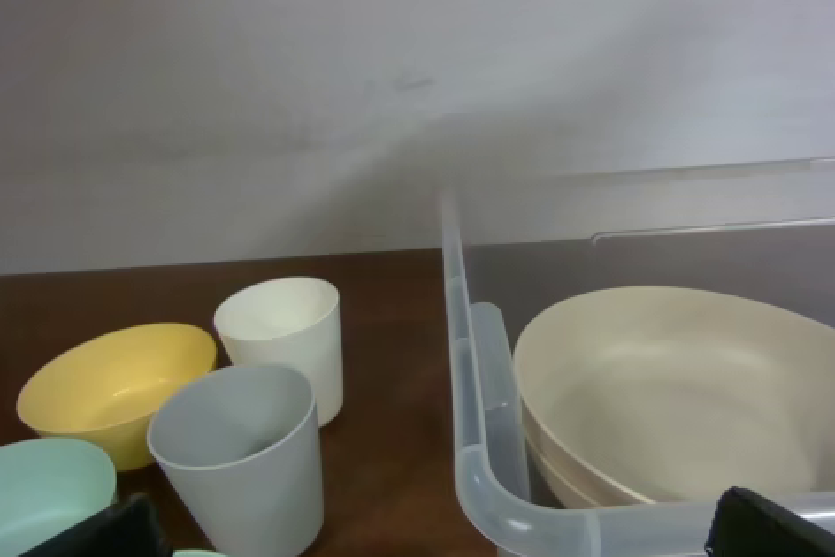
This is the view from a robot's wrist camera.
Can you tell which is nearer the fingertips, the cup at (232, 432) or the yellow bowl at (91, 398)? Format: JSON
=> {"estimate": "cup"}
